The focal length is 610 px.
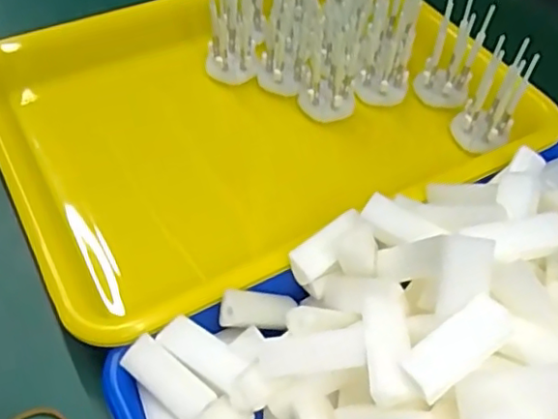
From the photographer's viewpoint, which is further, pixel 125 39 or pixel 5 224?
pixel 5 224

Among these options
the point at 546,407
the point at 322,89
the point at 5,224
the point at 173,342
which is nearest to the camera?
the point at 546,407

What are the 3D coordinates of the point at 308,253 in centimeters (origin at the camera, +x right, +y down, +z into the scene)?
(1.5, 2.2, 30.5)

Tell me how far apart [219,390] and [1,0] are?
44.8cm

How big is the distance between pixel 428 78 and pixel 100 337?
0.286 m

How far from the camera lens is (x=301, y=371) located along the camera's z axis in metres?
0.259

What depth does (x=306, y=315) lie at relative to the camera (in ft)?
0.934

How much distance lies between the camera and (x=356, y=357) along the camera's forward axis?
0.256 meters

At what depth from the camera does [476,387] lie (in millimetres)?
236

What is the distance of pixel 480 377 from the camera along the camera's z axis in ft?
0.780

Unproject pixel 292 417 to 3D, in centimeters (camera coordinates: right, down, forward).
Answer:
(0.6, 9.4, 27.9)

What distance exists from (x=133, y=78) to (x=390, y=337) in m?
0.304

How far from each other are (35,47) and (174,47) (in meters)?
0.101

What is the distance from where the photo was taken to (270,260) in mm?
315

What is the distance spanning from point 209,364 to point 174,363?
0.016 metres

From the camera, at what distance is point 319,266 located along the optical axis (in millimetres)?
306

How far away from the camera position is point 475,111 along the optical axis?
0.401m

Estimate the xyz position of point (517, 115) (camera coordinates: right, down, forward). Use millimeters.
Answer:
(156, -61, 401)

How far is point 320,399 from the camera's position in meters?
0.282

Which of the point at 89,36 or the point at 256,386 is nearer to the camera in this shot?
the point at 256,386

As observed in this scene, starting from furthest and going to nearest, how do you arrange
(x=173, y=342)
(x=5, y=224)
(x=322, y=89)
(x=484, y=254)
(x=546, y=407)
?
(x=5, y=224) > (x=322, y=89) > (x=173, y=342) > (x=484, y=254) > (x=546, y=407)

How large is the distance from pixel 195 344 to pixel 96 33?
0.266 metres
